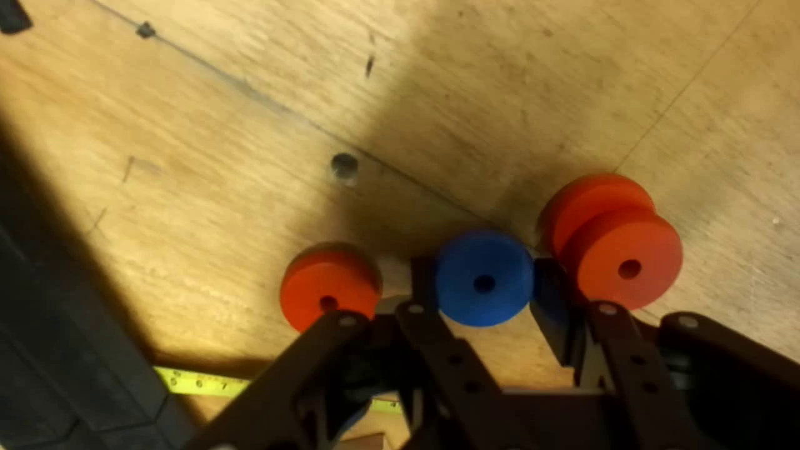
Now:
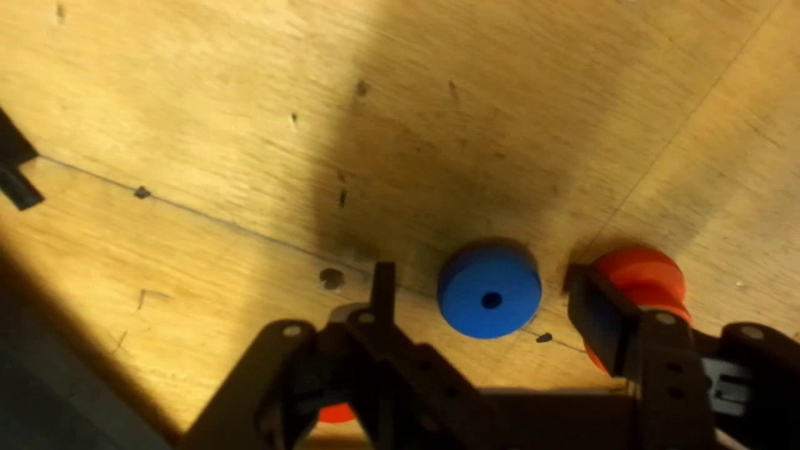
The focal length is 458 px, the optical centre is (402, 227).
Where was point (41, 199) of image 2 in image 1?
[29, 24]
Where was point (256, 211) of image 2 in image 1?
[272, 70]
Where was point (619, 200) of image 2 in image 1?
[667, 104]
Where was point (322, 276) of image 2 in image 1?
[335, 163]
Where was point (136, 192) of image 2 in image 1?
[139, 29]
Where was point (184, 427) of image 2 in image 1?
[156, 340]
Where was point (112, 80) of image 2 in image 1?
out of view
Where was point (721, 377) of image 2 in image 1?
on the gripper
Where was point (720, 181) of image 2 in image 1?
[777, 93]
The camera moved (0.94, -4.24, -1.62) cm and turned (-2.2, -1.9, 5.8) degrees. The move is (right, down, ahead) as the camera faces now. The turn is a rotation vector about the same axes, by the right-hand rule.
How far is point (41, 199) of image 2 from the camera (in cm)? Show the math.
Same point in image 1: (29, 24)
Lens distortion: small
With the camera's turn undone = (29, 24) rotated by (2.2, 1.9, -5.8) degrees = (29, 46)
Parallax in y = 46 − 199 = -153 px
Pixels from centre = 46 − 227 = -181 px
Depth = (focal length × move down − pixels from centre × move ahead) ÷ parallax = (458 × (-4.24) − (-181) × (-1.62)) ÷ (-153) = (-1941.92 − 293.22) ÷ (-153) = -2235.14 ÷ (-153) = 14.6 cm
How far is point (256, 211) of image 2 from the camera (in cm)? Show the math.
Same point in image 1: (272, 70)
Lens distortion: small
With the camera's turn undone = (272, 70) rotated by (2.2, 1.9, -5.8) degrees = (271, 65)
Parallax in y = 65 − 211 = -146 px
Pixels from centre = 65 − 227 = -162 px
Depth = (focal length × move down − pixels from centre × move ahead) ÷ parallax = (458 × (-4.24) − (-162) × (-1.62)) ÷ (-146) = (-1941.92 − 262.44) ÷ (-146) = -2204.36 ÷ (-146) = 15.1 cm
